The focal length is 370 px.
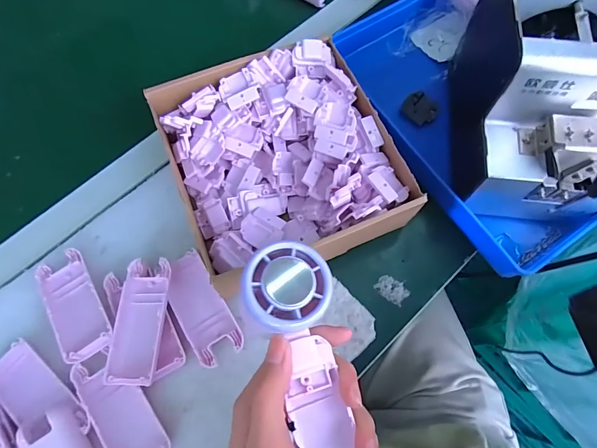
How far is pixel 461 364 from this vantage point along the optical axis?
18.77 inches

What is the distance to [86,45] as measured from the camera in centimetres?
67.0

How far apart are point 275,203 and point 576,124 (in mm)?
258

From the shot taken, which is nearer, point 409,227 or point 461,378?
point 409,227

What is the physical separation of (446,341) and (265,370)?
1.163 feet

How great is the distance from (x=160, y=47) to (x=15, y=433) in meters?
0.714

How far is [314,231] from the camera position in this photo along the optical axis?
13.38 inches

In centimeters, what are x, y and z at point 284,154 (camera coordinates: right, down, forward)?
(-1.3, -6.9, 36.7)

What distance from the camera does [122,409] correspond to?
31.4 centimetres

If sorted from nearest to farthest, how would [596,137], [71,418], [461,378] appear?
[596,137] → [71,418] → [461,378]

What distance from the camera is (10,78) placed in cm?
57.3

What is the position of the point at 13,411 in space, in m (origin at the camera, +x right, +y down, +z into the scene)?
(-0.236, 0.156, 0.315)

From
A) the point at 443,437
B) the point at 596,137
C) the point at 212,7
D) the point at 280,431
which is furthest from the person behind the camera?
the point at 212,7

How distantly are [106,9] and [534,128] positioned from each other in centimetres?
73.3

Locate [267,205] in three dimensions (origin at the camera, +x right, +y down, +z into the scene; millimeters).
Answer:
(-29, -18, 355)

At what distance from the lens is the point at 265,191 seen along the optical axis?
1.200 ft

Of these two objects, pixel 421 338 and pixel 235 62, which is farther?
pixel 421 338

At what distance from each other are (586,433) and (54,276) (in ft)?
2.108

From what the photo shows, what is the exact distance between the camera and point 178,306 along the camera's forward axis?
341 millimetres

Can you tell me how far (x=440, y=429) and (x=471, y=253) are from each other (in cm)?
21.8

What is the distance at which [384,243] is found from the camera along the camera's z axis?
370 mm

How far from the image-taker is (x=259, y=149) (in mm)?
370

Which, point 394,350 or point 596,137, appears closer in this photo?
point 596,137
